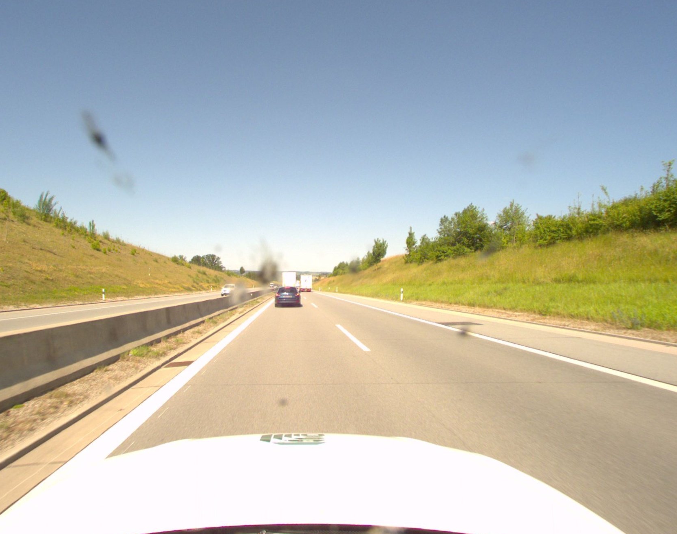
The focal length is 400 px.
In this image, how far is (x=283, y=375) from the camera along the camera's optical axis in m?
6.51

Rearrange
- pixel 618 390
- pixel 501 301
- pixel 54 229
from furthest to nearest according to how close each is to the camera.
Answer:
pixel 54 229 → pixel 501 301 → pixel 618 390

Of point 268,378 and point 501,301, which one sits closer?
point 268,378

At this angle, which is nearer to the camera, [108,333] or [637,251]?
[108,333]

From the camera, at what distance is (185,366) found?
709 centimetres

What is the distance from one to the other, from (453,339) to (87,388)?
898 cm

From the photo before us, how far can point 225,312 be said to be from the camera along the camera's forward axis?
1947 cm

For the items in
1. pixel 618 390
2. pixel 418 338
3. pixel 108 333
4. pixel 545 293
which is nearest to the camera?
pixel 618 390

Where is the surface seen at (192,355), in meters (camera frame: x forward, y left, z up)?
(8.41, 3.29, -1.96)

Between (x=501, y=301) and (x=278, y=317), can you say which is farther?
(x=501, y=301)

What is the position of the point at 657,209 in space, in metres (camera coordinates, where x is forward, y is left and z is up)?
(21.83, -15.41, 2.73)

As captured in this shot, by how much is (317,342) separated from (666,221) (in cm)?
2089

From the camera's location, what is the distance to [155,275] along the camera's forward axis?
206 feet

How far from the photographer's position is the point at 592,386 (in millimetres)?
6229

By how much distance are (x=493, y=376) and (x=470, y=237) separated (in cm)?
4246

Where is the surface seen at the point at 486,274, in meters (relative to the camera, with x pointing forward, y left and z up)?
(30.27, -10.47, -0.63)

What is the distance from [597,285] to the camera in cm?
1872

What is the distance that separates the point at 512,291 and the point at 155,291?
44955 mm

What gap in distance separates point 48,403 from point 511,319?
1762 cm

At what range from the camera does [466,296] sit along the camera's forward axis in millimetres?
26881

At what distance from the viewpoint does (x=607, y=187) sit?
85.6ft

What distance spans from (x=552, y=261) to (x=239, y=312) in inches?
729

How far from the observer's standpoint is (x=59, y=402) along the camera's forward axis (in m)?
4.62
